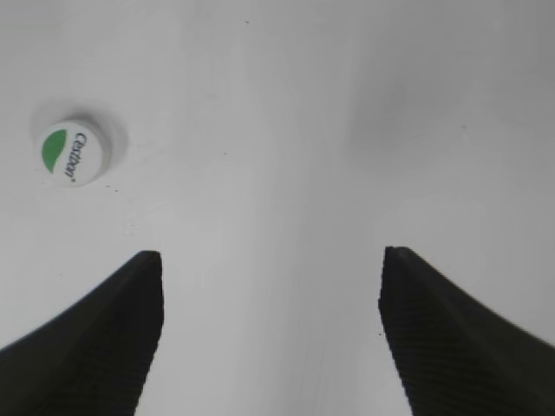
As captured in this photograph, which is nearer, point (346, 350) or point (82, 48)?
point (82, 48)

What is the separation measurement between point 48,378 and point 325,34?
0.586ft

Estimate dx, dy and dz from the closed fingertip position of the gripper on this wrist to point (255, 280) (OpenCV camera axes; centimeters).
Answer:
(-1.2, 2.2, 10.6)

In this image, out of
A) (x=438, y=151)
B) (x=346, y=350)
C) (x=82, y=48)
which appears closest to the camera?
(x=82, y=48)

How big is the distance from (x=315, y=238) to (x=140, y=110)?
108 mm

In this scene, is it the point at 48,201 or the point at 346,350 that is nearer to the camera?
the point at 48,201

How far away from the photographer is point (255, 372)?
24.1cm

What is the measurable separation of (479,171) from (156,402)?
0.710 ft

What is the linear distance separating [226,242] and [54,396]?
15.8 centimetres

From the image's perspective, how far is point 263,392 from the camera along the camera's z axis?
0.803ft

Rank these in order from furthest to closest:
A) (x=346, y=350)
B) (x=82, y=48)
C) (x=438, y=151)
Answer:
(x=346, y=350), (x=438, y=151), (x=82, y=48)

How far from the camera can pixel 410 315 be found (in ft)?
0.330

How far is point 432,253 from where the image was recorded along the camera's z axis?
23.2 centimetres

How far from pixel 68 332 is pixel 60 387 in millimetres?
15

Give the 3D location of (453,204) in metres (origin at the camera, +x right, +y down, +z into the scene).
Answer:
(0.092, 0.006, 0.226)

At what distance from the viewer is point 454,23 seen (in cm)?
20.3

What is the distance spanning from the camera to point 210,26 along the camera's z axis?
195 mm

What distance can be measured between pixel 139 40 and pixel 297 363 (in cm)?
18.8

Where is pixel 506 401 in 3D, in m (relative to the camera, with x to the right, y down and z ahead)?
(0.033, 0.030, 0.062)

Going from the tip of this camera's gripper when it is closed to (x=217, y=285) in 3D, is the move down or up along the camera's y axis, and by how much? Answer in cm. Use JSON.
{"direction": "down", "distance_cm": 2.4}

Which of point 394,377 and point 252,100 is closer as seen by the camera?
point 252,100

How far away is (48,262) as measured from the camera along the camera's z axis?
21.6cm

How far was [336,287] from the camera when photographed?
23.2cm

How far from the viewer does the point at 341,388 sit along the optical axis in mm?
249

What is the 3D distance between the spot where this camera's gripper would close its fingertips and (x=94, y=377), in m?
0.055

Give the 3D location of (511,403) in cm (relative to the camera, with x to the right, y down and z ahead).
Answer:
(3.3, 3.0, 6.1)

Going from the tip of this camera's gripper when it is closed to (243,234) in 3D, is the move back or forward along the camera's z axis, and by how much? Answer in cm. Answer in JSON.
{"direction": "forward", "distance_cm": 10.0}
